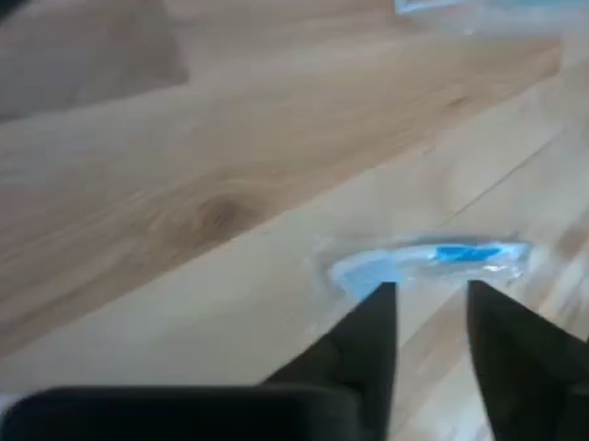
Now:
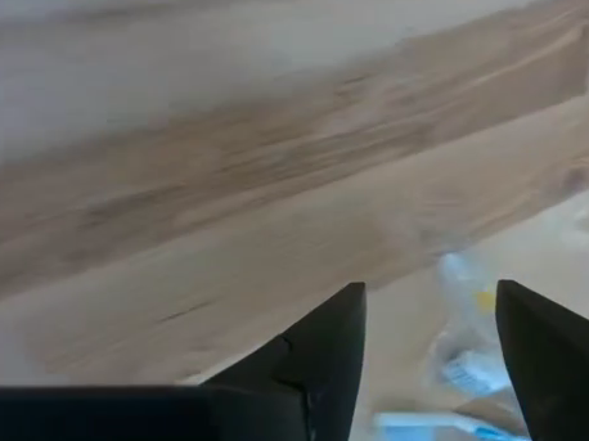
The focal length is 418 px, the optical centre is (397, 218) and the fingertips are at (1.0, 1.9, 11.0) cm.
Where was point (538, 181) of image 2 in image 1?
[144, 223]
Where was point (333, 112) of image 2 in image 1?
out of view
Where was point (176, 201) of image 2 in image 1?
out of view
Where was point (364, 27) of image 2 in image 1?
out of view
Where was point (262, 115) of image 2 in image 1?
out of view
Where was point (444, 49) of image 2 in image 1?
out of view
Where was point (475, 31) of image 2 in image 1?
out of view
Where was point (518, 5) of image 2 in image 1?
out of view
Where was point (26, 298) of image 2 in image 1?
out of view
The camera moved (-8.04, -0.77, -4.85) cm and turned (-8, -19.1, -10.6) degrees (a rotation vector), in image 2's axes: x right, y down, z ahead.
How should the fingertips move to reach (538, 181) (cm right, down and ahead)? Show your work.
In image 1: (144, 223)
Lens distortion: small
Without the rotation = (144, 223) rotated by (8, 19.1, 10.6) degrees = (313, 138)
Disparity in x = 313 - 538 = -225 px
Pixels from centre = 313 - 397 = -84 px
Depth = (focal length * move right - pixels from centre * move ahead) / disparity = (418 * (-8.04) - (-84) * (-4.85)) / (-225) = (-3360.72 - 407.4) / (-225) = -3768.12 / (-225) = 16.7 cm
Right of the camera = (x - centre x) * depth / focal length = (538 - 397) * 16.7 / 418 = 5.6 cm
Down from the camera = (y - centre y) * depth / focal length = (181 - 218) * 16.7 / 418 = -1.5 cm
From the fingertips = (right, down, depth) - fingertips = (5.6, -1.5, 16.7) - (1.0, 1.9, 11.0) = (4.6, -3.4, 5.7) cm
Would closing now pinch that exact spot? no
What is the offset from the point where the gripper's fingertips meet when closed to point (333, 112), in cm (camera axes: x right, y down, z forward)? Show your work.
In image 1: out of view, so can't triangulate
Depth ~ 11.2 cm
Right of the camera = (x - centre x) * depth / focal length = (333 - 397) * 11.2 / 418 = -1.7 cm
Down from the camera = (y - centre y) * depth / focal length = (112 - 218) * 11.2 / 418 = -2.8 cm
From the fingertips = (right, down, depth) - fingertips = (-1.7, -2.8, 11.2) - (1.0, 1.9, 11.0) = (-2.7, -4.7, 0.2) cm
Would closing now pinch that exact spot? no
